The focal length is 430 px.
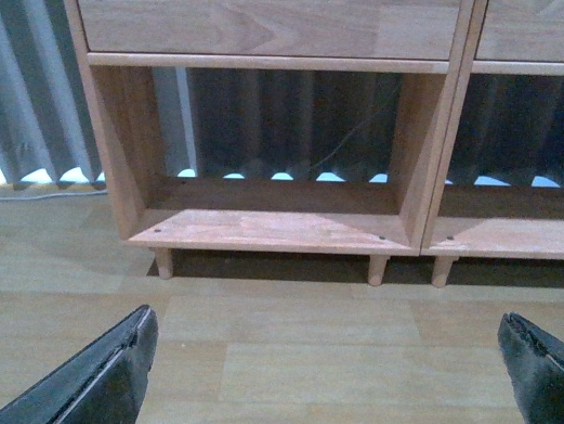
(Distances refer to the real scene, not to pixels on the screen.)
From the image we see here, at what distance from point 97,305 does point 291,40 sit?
60.6cm

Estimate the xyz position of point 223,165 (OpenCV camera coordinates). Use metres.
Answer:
(-0.154, -0.122, 1.155)

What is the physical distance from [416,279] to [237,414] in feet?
1.578

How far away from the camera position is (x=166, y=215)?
0.960 meters

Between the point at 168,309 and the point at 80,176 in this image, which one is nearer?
the point at 168,309

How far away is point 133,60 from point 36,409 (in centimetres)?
70.7

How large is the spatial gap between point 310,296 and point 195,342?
0.246 metres

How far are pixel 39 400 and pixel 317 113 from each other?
104.8 centimetres

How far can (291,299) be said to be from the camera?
2.857 feet

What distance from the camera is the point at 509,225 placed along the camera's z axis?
0.934 metres

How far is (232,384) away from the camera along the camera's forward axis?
700 mm

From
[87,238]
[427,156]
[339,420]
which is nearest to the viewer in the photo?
[339,420]

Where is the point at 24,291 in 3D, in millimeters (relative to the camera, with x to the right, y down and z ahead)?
(-526, 162, 877)

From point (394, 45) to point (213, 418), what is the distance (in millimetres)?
629

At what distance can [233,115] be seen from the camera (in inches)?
42.74

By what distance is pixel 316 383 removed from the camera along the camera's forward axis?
0.704m

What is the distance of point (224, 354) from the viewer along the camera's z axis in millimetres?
752

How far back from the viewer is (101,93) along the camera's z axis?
72.8 centimetres

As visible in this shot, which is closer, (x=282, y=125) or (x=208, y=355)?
(x=208, y=355)

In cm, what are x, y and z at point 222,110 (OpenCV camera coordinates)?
(-14.6, -24.9, 108.0)

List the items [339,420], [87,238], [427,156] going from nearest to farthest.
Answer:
[339,420], [427,156], [87,238]

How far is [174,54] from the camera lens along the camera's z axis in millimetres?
686
